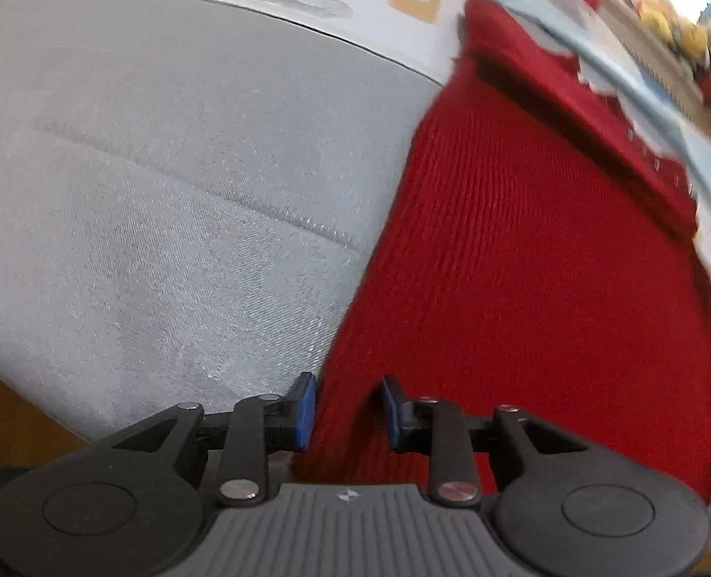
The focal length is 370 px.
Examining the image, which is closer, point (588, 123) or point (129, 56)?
point (129, 56)

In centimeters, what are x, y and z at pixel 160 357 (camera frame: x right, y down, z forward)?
(-9.3, 3.3, 15.8)

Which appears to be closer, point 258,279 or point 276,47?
point 258,279

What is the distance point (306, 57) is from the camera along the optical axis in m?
0.259

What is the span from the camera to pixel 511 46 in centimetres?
29.2

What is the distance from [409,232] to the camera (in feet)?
0.702

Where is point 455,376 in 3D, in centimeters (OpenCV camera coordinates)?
(5.0, 4.4, 17.7)

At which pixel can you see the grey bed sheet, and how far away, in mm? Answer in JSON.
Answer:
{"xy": [163, 184], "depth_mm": 186}

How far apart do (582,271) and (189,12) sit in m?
0.401

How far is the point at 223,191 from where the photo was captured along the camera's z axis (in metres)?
0.197

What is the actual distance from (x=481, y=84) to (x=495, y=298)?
0.700 ft

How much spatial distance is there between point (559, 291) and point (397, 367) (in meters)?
0.137

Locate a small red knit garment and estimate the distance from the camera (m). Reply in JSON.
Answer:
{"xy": [535, 259], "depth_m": 0.230}

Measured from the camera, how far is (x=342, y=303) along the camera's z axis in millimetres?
197

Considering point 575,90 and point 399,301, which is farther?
point 575,90

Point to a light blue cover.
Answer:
(660, 110)

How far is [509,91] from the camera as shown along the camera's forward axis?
0.295 metres

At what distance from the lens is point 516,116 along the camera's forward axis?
286 millimetres

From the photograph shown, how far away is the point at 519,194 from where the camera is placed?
0.249 metres

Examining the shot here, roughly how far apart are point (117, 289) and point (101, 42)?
0.759ft
